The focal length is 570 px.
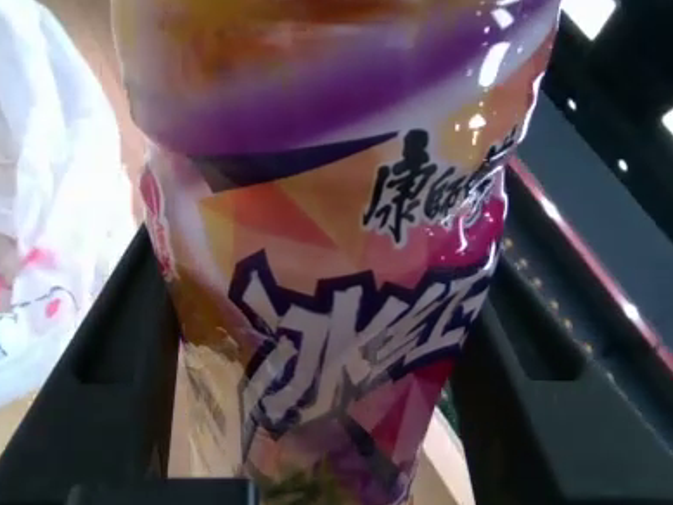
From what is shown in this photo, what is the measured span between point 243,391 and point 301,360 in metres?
0.013

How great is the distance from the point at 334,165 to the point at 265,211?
1.0 centimetres

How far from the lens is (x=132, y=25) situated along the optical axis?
6.3 cm

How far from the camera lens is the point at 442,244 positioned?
0.077 m

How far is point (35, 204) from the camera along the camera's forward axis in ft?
1.159

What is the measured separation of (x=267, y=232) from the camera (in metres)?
0.070

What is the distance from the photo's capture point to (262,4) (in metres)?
0.055

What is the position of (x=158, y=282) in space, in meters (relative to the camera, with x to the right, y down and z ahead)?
(-0.031, 0.005, 0.096)

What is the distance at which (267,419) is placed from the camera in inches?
3.55

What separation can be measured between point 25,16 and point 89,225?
136 mm

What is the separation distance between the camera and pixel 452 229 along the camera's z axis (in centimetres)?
7.7

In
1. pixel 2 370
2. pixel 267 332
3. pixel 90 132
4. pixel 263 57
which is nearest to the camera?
pixel 263 57

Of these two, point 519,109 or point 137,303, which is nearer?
point 519,109

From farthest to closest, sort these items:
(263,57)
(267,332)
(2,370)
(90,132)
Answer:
(90,132) → (2,370) → (267,332) → (263,57)

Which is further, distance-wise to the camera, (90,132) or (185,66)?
(90,132)

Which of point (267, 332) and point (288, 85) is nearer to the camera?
point (288, 85)

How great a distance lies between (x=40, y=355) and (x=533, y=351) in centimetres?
25.0

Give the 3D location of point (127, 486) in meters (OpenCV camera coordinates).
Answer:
(-0.023, 0.026, 0.062)

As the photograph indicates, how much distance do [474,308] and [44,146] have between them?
0.355 meters

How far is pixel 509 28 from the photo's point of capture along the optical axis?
0.209 ft

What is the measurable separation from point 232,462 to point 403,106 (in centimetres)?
7.1

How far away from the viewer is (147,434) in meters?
0.074

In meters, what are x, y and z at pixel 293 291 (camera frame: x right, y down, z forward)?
(-0.006, 0.005, 0.075)
